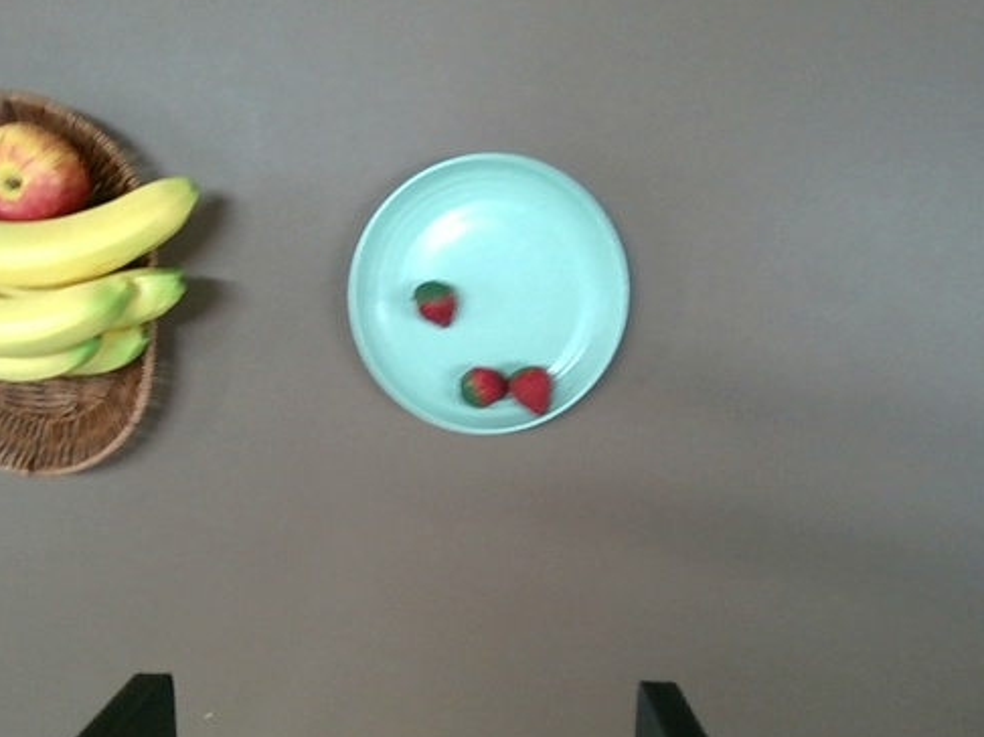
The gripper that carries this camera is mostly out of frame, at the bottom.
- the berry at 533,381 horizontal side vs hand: right
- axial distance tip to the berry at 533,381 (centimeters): 41.3
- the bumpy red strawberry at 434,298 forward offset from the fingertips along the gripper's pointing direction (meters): 0.405
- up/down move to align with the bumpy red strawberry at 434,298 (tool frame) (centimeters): 12.0 up
